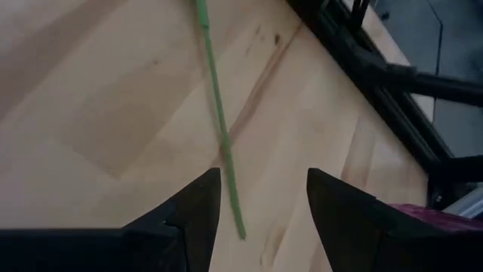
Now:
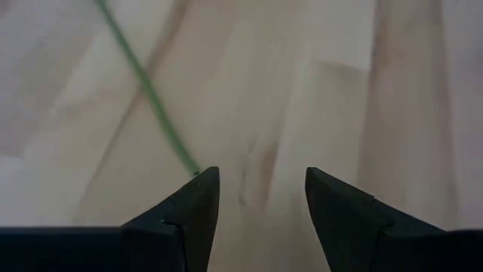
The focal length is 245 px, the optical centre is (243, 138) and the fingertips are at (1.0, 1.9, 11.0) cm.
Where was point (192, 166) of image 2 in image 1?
[241, 231]
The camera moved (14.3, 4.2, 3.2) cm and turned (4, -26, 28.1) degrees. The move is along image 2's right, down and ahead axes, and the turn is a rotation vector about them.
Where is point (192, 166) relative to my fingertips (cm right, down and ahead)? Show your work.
Same point in image 1: (241, 231)
Lens distortion: small
Without the rotation = (241, 231) rotated by (-4, 26, -28.1) degrees = (418, 225)
Parallax in x = 418 − 192 = 226 px
Pixels from centre = 418 − 243 = 175 px
Depth = (focal length × move right − pixels from centre × move ahead) ÷ parallax = (245 × 14.3 − 175 × 3.2) ÷ 226 = (3503.5 − 560) ÷ 226 = 2943.5 ÷ 226 = 13.0 cm
Right of the camera = (x − centre x) × depth ÷ focal length = (192 − 243) × 13.0 ÷ 245 = -2.7 cm
Down from the camera = (y − centre y) × depth ÷ focal length = (166 − 138) × 13.0 ÷ 245 = 1.5 cm
From the fingertips = (right, down, depth) − fingertips = (-2.7, 1.5, 13.0) − (1.0, 1.9, 11.0) = (-3.7, -0.4, 2.0) cm
If I closed now, would that point be between the fingertips? no
